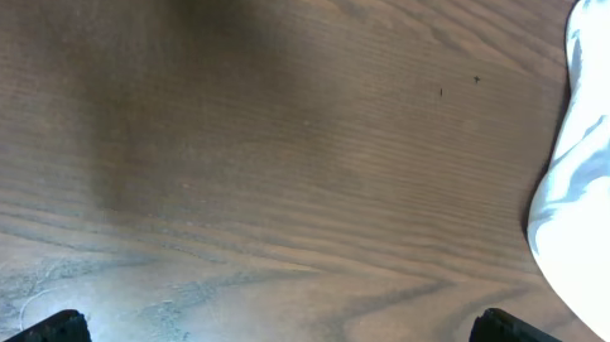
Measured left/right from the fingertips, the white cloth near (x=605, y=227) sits 28.6 centimetres right.
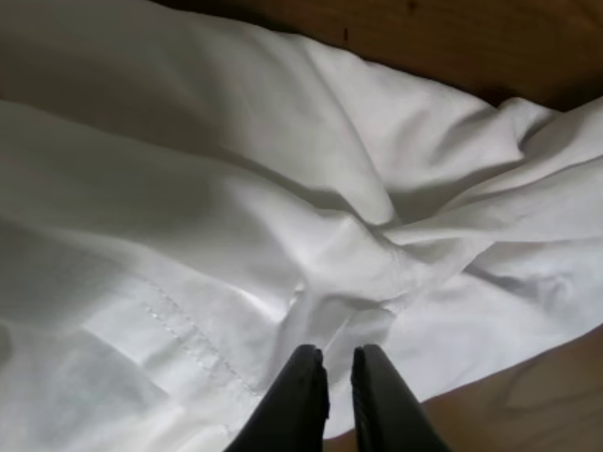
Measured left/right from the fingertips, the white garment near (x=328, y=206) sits 0.4 centimetres left.
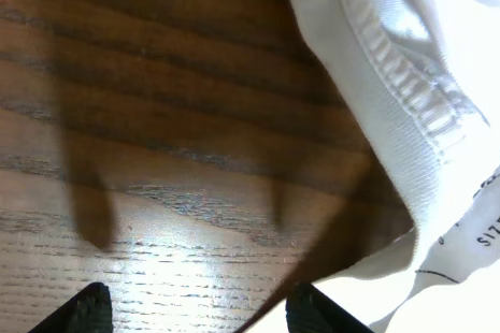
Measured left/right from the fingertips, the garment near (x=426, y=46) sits 6.0 centimetres right.
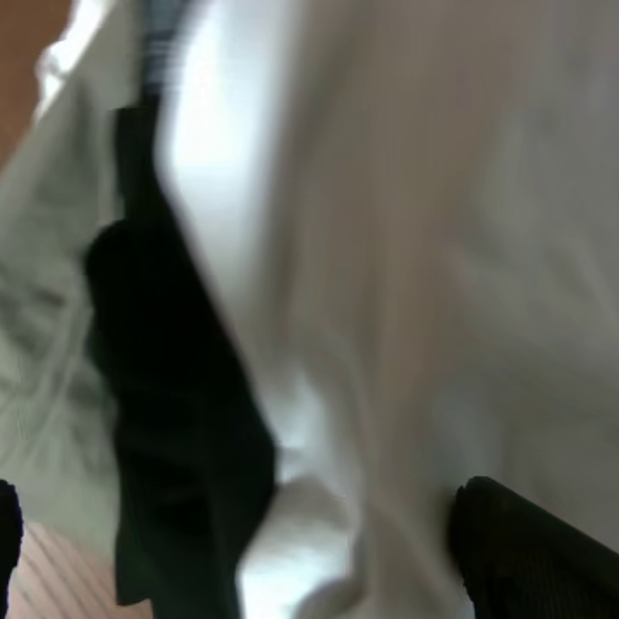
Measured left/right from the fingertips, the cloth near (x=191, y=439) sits 1.1 centimetres left.
